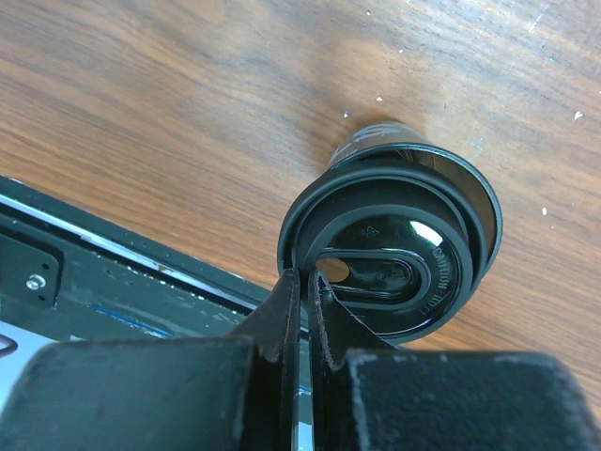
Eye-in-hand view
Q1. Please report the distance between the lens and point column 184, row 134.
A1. Approximately 0.245 metres

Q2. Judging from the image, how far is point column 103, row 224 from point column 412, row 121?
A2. Approximately 0.245 metres

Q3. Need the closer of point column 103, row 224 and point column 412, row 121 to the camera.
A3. Point column 412, row 121

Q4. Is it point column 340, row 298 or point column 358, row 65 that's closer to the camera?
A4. Point column 340, row 298

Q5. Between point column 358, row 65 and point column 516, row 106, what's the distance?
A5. Approximately 0.097 metres

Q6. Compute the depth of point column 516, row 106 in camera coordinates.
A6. Approximately 0.217 metres

